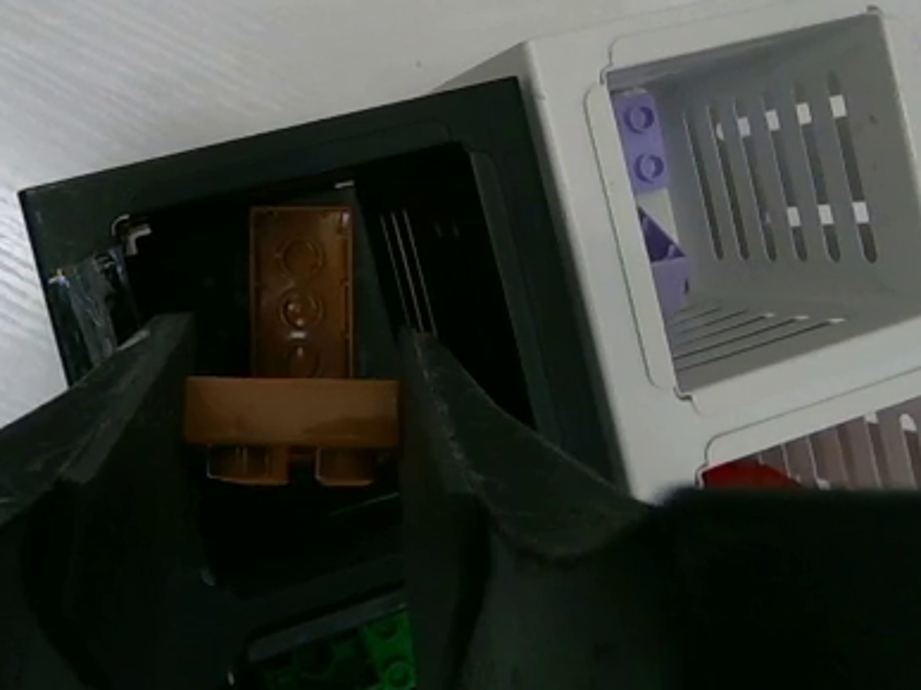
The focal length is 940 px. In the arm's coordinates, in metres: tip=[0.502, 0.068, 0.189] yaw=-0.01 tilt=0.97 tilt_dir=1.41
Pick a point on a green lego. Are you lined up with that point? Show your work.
Green lego: pixel (334, 674)
Spot straight below the gripper: (209, 327)
Error right in the picture ≈ 0.037 m
Error up in the picture ≈ -0.101 m
Picture right, in the arm's axes = (cos(yaw), sin(yaw)) = (cos(-0.01), sin(-0.01)) = (1.000, -0.010)
Picture up, in the arm's axes = (-sin(yaw), cos(yaw)) = (0.010, 1.000)
Move = error right * picture right + error up * picture up = 0.037 * (1.000, -0.010) + (-0.101) * (0.010, 1.000) = (0.036, -0.101) m
New position = tip + move = (0.502, 0.068) + (0.036, -0.101) = (0.538, -0.033) m
Distance to move = sqrt(0.036^2 + (-0.101)^2) = 0.107 m
Lined up (within 0.02 m)? 0.107 >= 0.02, so no
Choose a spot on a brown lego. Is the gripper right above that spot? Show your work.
Brown lego: pixel (291, 415)
Spot straight below the gripper: (209, 327)
Error right in the picture ≈ -0.003 m
Error up in the picture ≈ -0.009 m
Picture right, in the arm's axes = (cos(yaw), sin(yaw)) = (cos(-0.01), sin(-0.01)) = (1.000, -0.010)
Picture up, in the arm's axes = (-sin(yaw), cos(yaw)) = (0.010, 1.000)
Move = error right * picture right + error up * picture up = -0.003 * (1.000, -0.010) + (-0.009) * (0.010, 1.000) = (-0.003, -0.009) m
New position = tip + move = (0.502, 0.068) + (-0.003, -0.009) = (0.499, 0.059) m
Distance to move = sqrt((-0.003)^2 + (-0.009)^2) = 0.009 m
Lined up (within 0.02 m)? 0.009 < 0.02, so yes
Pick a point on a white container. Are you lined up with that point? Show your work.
White container: pixel (569, 115)
Spot straight below the gripper: (209, 327)
Error right in the picture ≈ 0.068 m
Error up in the picture ≈ 0.049 m
Picture right, in the arm's axes = (cos(yaw), sin(yaw)) = (cos(-0.01), sin(-0.01)) = (1.000, -0.010)
Picture up, in the arm's axes = (-sin(yaw), cos(yaw)) = (0.010, 1.000)
Move = error right * picture right + error up * picture up = 0.068 * (1.000, -0.010) + 0.049 * (0.010, 1.000) = (0.068, 0.048) m
New position = tip + move = (0.502, 0.068) + (0.068, 0.048) = (0.570, 0.116) m
Distance to move = sqrt(0.068^2 + 0.048^2) = 0.083 m
Lined up (within 0.02 m)? 0.083 >= 0.02, so no
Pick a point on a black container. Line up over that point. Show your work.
Black container: pixel (98, 229)
Spot straight below the gripper: (209, 327)
Error right in the picture ≈ -0.031 m
Error up in the picture ≈ 0.022 m
Picture right, in the arm's axes = (cos(yaw), sin(yaw)) = (cos(-0.01), sin(-0.01)) = (1.000, -0.010)
Picture up, in the arm's axes = (-sin(yaw), cos(yaw)) = (0.010, 1.000)
Move = error right * picture right + error up * picture up = -0.031 * (1.000, -0.010) + 0.022 * (0.010, 1.000) = (-0.031, 0.022) m
New position = tip + move = (0.502, 0.068) + (-0.031, 0.022) = (0.471, 0.090) m
Distance to move = sqrt((-0.031)^2 + 0.022^2) = 0.038 m
Lined up already (within 0.02 m)? 0.038 >= 0.02, so no
